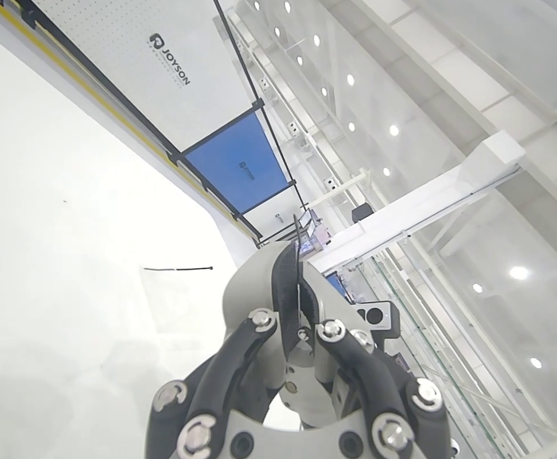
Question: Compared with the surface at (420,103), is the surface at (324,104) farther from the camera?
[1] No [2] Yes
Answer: [2] Yes

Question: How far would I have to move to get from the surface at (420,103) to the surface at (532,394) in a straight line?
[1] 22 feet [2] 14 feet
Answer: [2] 14 feet

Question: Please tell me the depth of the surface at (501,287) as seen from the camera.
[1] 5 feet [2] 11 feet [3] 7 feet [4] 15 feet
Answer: [2] 11 feet

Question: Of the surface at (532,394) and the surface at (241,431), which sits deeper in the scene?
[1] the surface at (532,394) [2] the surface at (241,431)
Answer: [1] the surface at (532,394)

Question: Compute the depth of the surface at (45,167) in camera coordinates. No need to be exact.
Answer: 1 foot.

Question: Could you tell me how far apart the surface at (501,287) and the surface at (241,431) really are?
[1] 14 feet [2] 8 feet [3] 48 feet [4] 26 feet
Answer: [1] 14 feet

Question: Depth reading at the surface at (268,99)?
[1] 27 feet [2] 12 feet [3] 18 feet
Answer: [3] 18 feet

